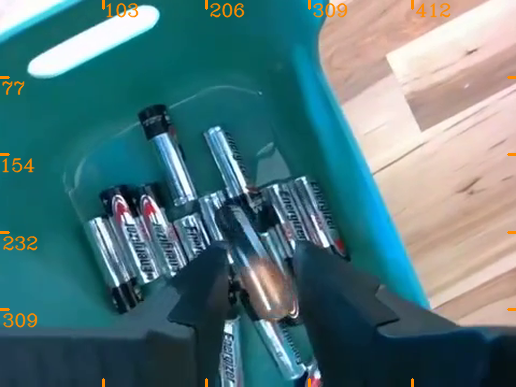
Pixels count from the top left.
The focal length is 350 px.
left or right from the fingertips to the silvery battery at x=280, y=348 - Right
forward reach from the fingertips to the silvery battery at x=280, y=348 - 38 mm
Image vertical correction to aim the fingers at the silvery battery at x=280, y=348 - Down
